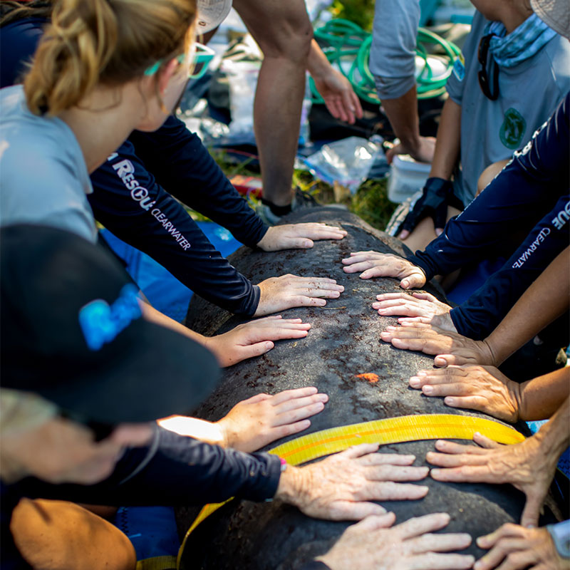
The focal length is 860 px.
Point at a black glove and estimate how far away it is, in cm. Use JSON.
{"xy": [429, 205], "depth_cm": 226.3}
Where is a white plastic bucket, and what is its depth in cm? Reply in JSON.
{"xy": [406, 177], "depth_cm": 253.6}
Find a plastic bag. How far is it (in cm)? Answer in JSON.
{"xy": [346, 161], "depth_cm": 271.3}
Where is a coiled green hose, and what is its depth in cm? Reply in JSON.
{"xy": [359, 54], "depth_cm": 290.7}
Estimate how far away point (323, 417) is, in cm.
158.4
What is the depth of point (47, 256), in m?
1.31
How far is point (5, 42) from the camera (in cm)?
161.3
